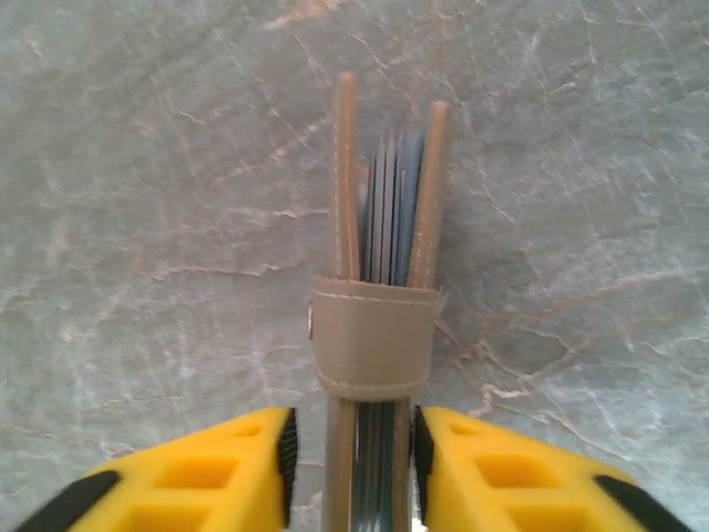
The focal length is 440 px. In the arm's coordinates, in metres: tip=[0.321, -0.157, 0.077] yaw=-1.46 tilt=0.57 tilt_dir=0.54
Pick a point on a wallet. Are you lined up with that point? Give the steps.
Wallet: pixel (377, 334)
Spot straight below the gripper: (354, 428)
Offset right in the picture ≈ 0.006 m
Offset up in the picture ≈ 0.020 m
Picture right, in the arm's axes = (cos(yaw), sin(yaw)) = (cos(-1.46), sin(-1.46)) = (0.111, -0.994)
Picture up, in the arm's axes = (-sin(yaw), cos(yaw)) = (0.994, 0.111)
Move = offset right × picture right + offset up × picture up = 0.006 × (0.111, -0.994) + 0.020 × (0.994, 0.111) = (0.021, -0.004) m
New position = tip + move = (0.321, -0.157) + (0.021, -0.004) = (0.342, -0.161) m
Length of the move = √(0.021² + (-0.004)²) = 0.021 m
Lined up (within 0.02 m)? 0.021 ≥ 0.02, so no
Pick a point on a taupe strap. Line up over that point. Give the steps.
Taupe strap: pixel (374, 366)
Spot straight below the gripper: (354, 428)
Offset right in the picture ≈ 0.006 m
Offset up in the picture ≈ 0.014 m
Picture right, in the arm's axes = (cos(yaw), sin(yaw)) = (cos(-1.46), sin(-1.46)) = (0.111, -0.994)
Picture up, in the arm's axes = (-sin(yaw), cos(yaw)) = (0.994, 0.111)
Move = offset right × picture right + offset up × picture up = 0.006 × (0.111, -0.994) + 0.014 × (0.994, 0.111) = (0.015, -0.004) m
New position = tip + move = (0.321, -0.157) + (0.015, -0.004) = (0.336, -0.161) m
Length of the move = √(0.015² + (-0.004)²) = 0.016 m
Lined up before the move (within 0.02 m)? 0.016 < 0.02, so yes
